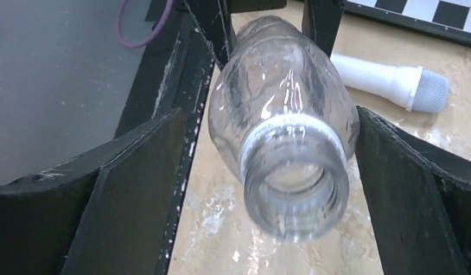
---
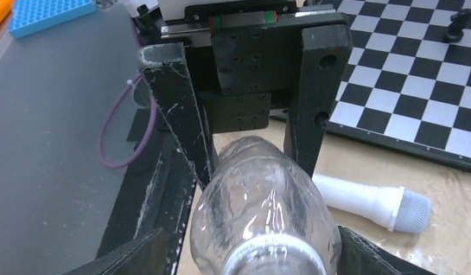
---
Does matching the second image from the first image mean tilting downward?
No

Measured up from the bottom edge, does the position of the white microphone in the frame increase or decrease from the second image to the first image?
Increase

